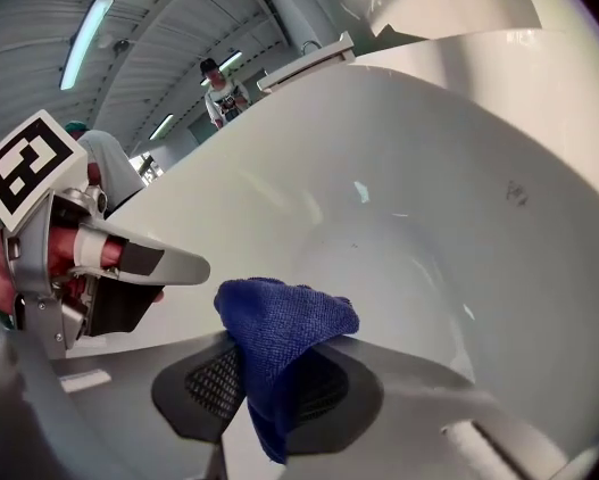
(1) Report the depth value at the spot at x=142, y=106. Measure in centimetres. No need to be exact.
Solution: 218 centimeters
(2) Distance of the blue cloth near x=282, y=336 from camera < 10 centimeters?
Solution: yes
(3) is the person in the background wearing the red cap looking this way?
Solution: The cap on the person standing in the background is black, not red.
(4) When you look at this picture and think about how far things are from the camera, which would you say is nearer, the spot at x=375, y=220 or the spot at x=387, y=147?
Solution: the spot at x=387, y=147
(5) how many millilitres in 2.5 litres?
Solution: 2500 ml
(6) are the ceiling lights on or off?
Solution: switched on
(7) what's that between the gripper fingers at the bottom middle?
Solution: It's a blue cloth, bunched up in the gripper's grip.
